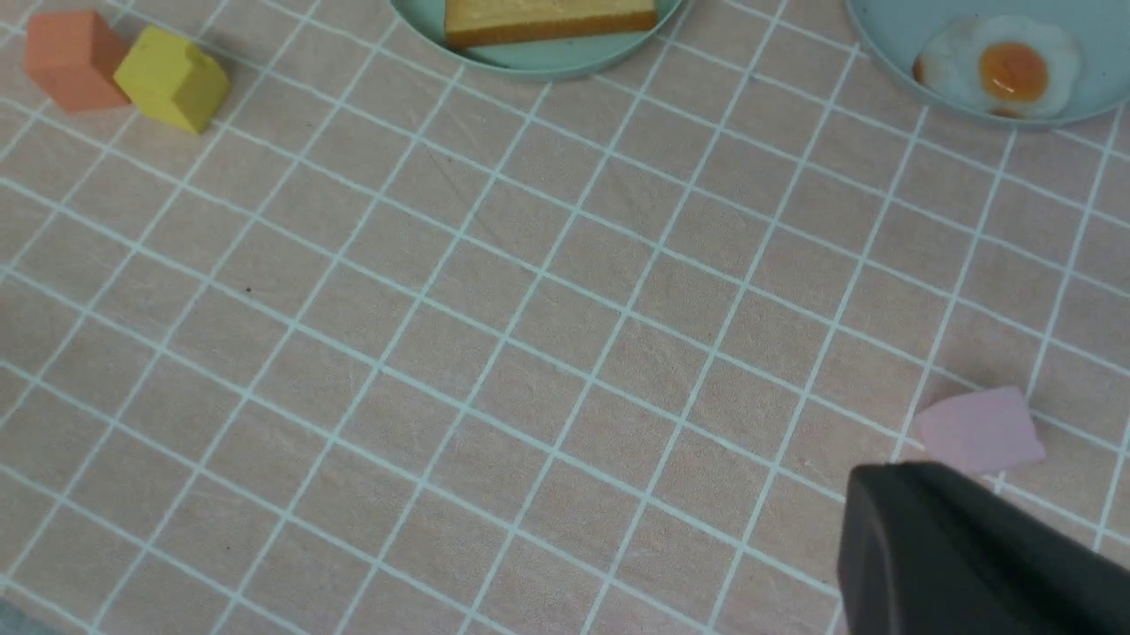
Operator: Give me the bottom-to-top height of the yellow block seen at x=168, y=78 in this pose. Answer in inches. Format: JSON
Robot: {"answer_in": 1.6}
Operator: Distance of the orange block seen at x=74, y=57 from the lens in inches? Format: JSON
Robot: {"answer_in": 16.0}
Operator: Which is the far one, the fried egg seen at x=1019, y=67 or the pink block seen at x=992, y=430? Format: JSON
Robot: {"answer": "fried egg"}
